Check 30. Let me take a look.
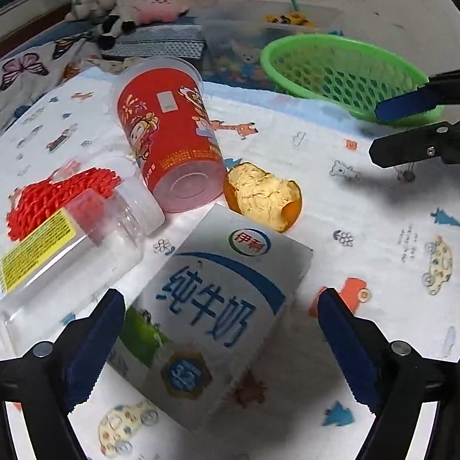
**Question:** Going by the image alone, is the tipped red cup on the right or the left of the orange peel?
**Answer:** Left

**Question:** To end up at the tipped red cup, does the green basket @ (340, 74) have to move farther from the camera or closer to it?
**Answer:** Closer

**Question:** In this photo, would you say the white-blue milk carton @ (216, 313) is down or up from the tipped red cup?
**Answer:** Down

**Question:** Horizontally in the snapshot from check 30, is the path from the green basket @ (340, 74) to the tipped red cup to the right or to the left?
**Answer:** Left

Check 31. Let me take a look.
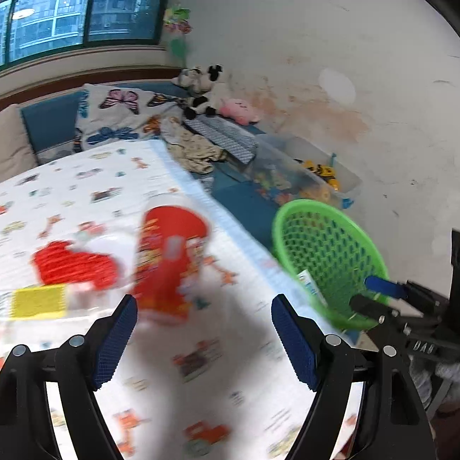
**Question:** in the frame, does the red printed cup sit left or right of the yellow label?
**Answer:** Right

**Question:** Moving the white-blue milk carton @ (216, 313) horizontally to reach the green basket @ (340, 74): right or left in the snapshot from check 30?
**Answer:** Right

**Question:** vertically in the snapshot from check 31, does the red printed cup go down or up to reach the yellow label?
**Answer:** Down

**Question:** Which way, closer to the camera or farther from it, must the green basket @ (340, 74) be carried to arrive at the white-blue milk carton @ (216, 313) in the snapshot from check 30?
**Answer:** Closer

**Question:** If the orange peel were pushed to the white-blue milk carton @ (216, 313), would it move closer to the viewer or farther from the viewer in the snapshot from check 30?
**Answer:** Closer

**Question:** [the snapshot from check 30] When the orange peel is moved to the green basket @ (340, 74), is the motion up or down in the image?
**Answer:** Up

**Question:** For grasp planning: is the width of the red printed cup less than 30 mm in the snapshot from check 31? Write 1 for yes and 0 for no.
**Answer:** 0

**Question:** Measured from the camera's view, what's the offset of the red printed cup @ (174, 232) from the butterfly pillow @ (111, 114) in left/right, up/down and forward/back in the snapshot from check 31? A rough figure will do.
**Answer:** Right 418 mm, down 612 mm and back 668 mm

